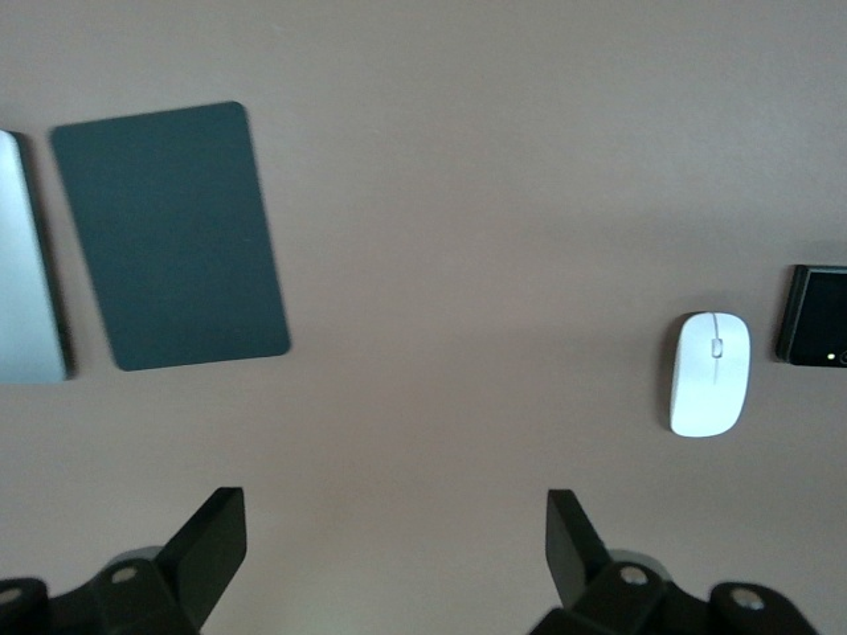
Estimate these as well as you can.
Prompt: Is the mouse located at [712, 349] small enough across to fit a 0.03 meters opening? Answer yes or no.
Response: No.

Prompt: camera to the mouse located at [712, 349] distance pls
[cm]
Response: 41.7

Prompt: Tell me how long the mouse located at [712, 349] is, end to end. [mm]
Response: 109

